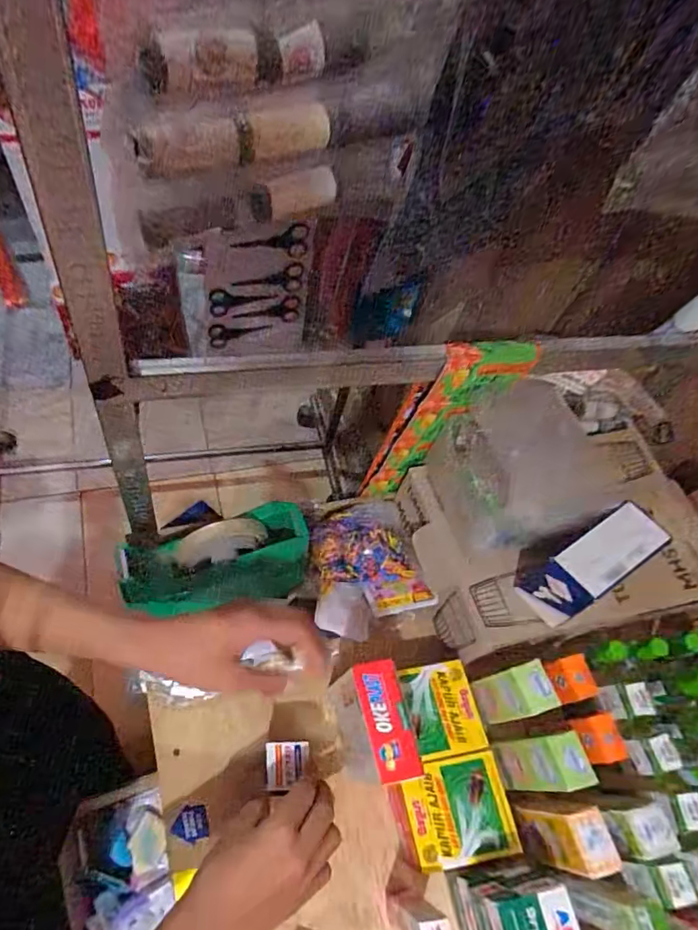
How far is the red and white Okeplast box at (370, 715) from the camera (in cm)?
48.4
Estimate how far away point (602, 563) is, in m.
0.47
